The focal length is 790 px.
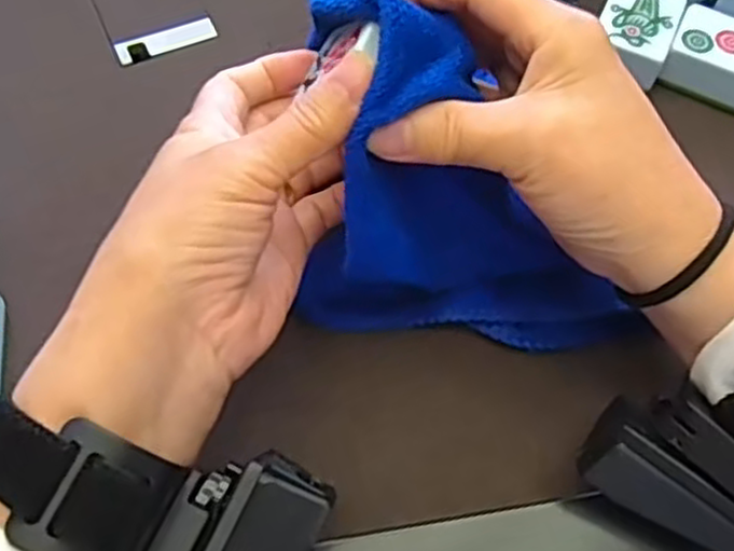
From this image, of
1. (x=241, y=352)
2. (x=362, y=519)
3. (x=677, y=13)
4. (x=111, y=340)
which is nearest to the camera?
(x=111, y=340)

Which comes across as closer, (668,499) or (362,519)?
(668,499)

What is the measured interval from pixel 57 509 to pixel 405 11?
0.586 feet

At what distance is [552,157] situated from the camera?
247 millimetres

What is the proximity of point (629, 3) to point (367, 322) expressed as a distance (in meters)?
0.216

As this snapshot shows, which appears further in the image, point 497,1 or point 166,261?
point 497,1

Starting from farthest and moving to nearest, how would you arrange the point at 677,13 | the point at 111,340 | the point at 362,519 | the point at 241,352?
the point at 677,13 > the point at 362,519 > the point at 241,352 > the point at 111,340

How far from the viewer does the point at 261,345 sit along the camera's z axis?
0.253m

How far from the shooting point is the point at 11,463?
215 millimetres

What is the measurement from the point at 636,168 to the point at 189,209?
13.7cm

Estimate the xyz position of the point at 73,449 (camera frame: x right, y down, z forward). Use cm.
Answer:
(-7.8, 4.6, 21.5)

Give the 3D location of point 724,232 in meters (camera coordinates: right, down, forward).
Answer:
(0.113, -0.014, 0.251)

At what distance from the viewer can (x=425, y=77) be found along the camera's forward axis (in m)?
0.257

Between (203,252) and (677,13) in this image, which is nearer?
(203,252)

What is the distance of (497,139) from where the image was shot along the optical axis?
0.251 metres

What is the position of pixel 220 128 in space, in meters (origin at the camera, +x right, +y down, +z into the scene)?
(-0.050, -0.050, 0.268)

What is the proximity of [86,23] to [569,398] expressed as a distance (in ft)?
0.991

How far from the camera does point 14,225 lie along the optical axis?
0.354m

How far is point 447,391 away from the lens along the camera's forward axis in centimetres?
32.1

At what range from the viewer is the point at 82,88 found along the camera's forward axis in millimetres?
390

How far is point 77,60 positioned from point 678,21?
30.3 cm

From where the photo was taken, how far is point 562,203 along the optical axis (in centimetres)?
25.1

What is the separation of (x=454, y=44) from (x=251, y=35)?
0.175 metres
